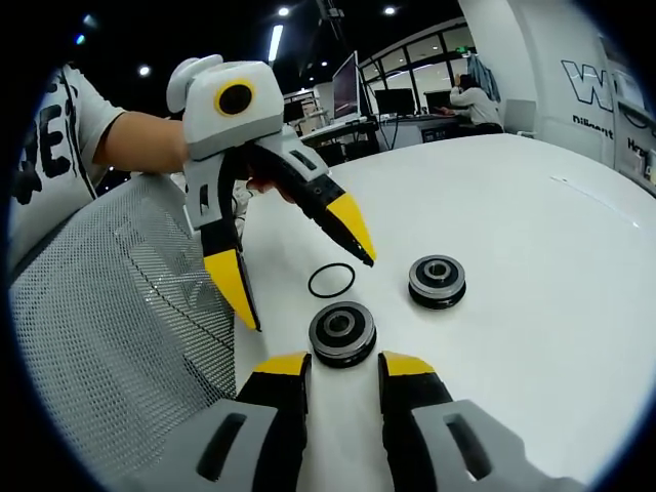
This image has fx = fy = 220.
(1) How far from the camera would you say the spot at (294, 171) is?
Solution: That's 14.5 centimetres.
(2) Let me check the distance from the spot at (449, 378) to the spot at (405, 82).
Solution: Just about 450.1 centimetres.
(3) Relative to the camera, is the spot at (287, 350) nearer than the spot at (405, 82)? Write 1 for yes and 0 for no.
Solution: 1
(4) How much more remote from the camera is the spot at (219, 239) than the spot at (449, 378)?
Solution: Roughly 2.1 centimetres farther from the camera.
(5) Tell me the distance from the viewpoint to the spot at (469, 368).
Solution: It's roughly 9.6 centimetres from the lens.
(6) Tell me how far it is between the spot at (294, 171) and the spot at (382, 231).
Solution: I'd say 13.1 centimetres.
(7) Camera distance of the spot at (382, 231)?
Solution: Roughly 24.3 centimetres from the viewpoint.
(8) Based on this photo, what's the distance between the spot at (469, 368) and the spot at (287, 350)?
Solution: It's about 12.2 centimetres.
